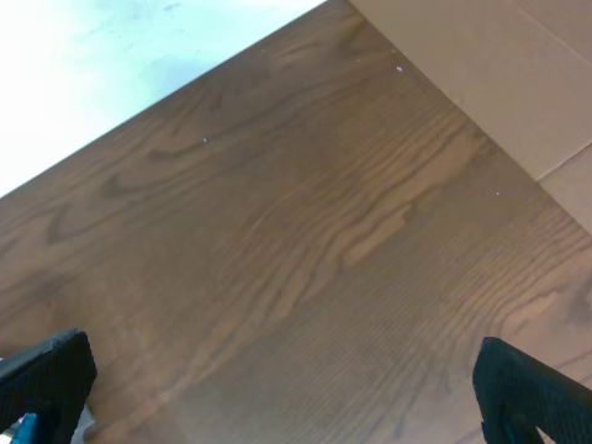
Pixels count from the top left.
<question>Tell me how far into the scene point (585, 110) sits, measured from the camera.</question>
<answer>Depth: 56.9 centimetres.</answer>
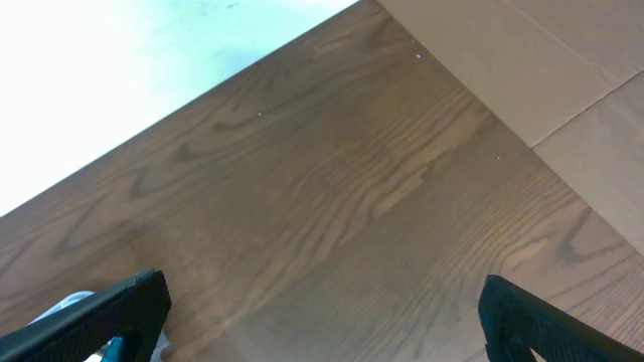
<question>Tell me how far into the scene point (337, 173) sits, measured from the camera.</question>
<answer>Depth: 52.4 centimetres.</answer>
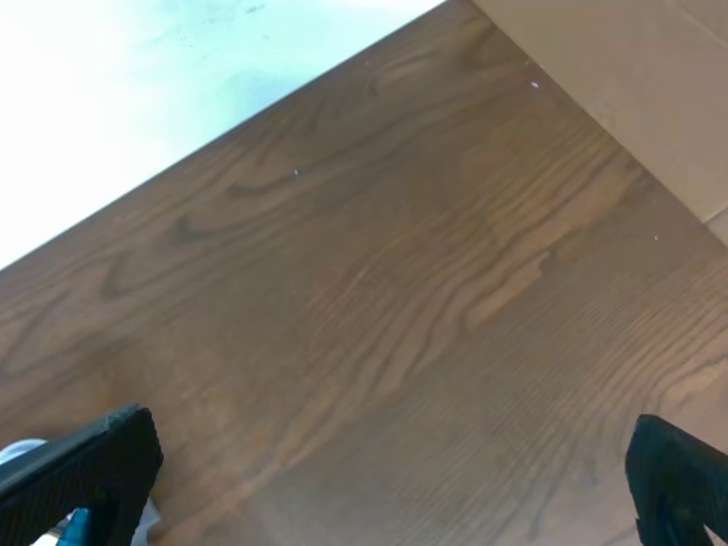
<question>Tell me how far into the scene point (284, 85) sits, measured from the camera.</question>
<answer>Depth: 59.4 centimetres.</answer>
